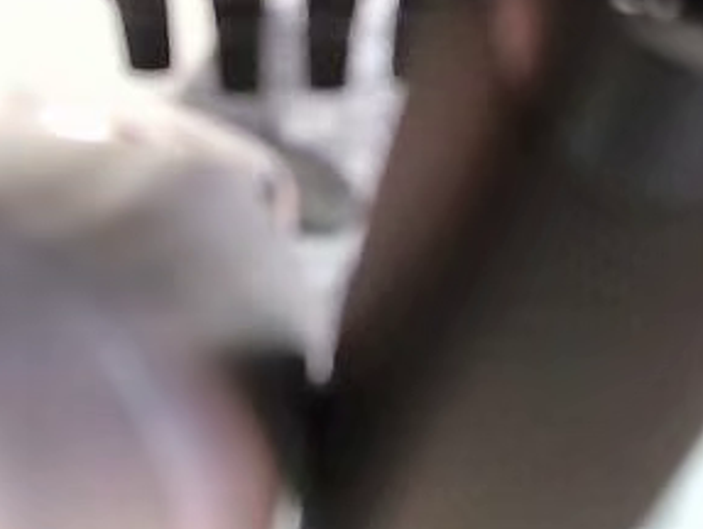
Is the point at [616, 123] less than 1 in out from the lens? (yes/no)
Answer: No
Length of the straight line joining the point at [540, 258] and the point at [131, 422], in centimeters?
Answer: The distance is about 4.1 cm.
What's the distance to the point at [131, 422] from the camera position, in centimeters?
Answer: 7.1 cm.
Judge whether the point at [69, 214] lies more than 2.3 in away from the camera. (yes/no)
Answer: Yes
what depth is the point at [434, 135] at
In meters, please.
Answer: About 0.061 m from the camera.
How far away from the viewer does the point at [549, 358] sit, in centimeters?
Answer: Around 6.5 cm.
